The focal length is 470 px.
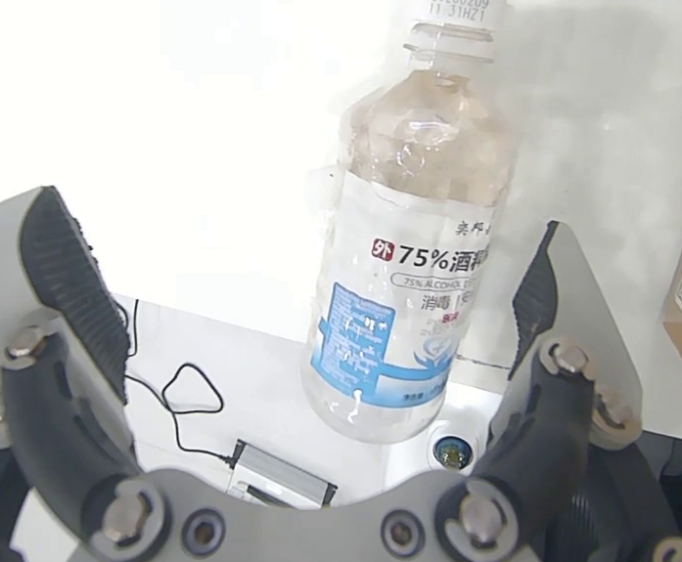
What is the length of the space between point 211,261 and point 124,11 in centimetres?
13.9

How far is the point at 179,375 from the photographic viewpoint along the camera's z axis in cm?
121.8

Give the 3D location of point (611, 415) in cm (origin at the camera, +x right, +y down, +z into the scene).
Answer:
(5.0, 2.5, 9.2)

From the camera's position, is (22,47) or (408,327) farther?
(22,47)

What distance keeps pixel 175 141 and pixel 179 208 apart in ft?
0.129

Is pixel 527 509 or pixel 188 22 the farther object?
pixel 188 22

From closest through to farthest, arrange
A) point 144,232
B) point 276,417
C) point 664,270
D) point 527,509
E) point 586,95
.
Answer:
1. point 527,509
2. point 586,95
3. point 664,270
4. point 144,232
5. point 276,417

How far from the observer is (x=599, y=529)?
0.277ft

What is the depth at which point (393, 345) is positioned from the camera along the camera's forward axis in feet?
0.599

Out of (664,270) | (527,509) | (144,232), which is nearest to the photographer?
(527,509)

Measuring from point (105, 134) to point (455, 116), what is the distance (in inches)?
7.59

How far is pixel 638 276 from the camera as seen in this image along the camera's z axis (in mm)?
211

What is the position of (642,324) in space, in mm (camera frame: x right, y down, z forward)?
(136, 20, 223)

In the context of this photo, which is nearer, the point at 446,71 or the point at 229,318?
the point at 446,71

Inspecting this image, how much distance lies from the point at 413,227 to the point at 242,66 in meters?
0.116

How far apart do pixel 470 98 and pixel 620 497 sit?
0.407 feet

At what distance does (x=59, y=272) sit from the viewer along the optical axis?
101mm

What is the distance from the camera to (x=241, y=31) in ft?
0.639

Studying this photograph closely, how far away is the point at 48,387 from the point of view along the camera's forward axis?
78 mm

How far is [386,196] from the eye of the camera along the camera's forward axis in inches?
6.22

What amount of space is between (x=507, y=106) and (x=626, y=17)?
0.168 ft

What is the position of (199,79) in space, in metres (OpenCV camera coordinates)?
(-0.069, -0.097, 0.211)

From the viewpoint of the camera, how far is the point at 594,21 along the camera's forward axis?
16.3cm
